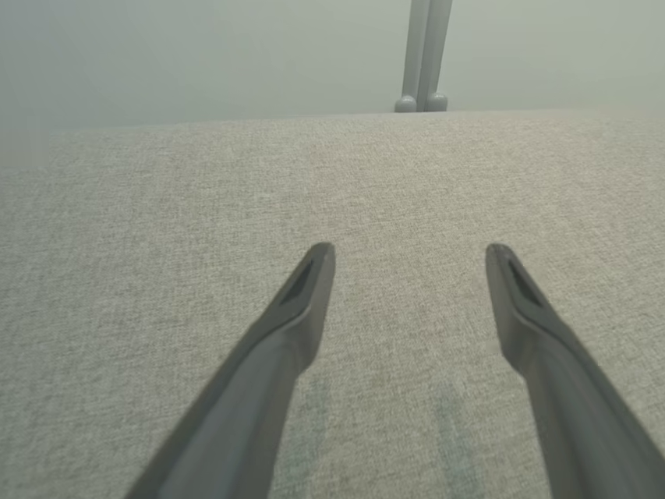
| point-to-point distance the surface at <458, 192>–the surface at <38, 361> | 8.0 in. |
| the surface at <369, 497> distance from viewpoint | 4.6 in. |
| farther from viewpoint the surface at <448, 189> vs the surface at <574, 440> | The surface at <448, 189>. |
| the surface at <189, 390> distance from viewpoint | 5.6 in. |
